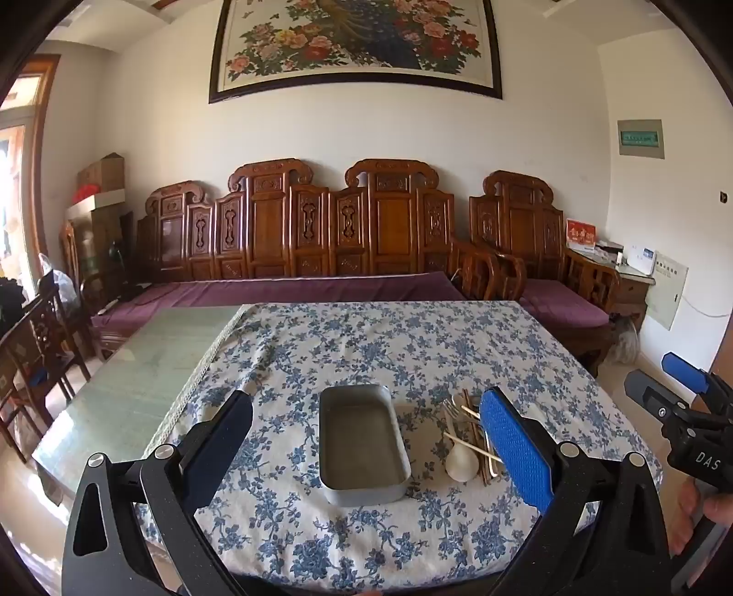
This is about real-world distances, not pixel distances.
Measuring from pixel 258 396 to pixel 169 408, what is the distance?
0.209m

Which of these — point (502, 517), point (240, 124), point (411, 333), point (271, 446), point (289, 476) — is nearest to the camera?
point (502, 517)

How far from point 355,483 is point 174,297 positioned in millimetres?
1428

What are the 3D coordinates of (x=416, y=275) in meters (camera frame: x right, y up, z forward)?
(0.271, 0.197, 1.506)

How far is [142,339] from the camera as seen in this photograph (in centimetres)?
70.3

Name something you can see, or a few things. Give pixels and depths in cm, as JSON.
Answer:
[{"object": "metal tin", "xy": [362, 447], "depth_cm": 42.6}, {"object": "flowered tablecloth", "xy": [367, 339], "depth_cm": 73.1}]

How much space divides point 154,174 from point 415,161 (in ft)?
5.701

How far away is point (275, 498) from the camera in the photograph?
1.080ft

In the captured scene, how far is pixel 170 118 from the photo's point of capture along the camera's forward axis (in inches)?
47.49

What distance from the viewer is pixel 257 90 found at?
47.03 inches

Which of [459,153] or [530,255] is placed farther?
[530,255]

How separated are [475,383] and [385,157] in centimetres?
135.0

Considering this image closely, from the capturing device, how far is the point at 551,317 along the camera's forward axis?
3.417ft

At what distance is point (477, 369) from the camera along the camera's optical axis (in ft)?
2.001

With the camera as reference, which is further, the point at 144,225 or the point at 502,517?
the point at 144,225

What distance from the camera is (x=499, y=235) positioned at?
1510mm

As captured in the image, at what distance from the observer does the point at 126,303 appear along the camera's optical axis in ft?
4.004

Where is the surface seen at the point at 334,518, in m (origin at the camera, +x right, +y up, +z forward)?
(-0.043, -0.281, 0.307)
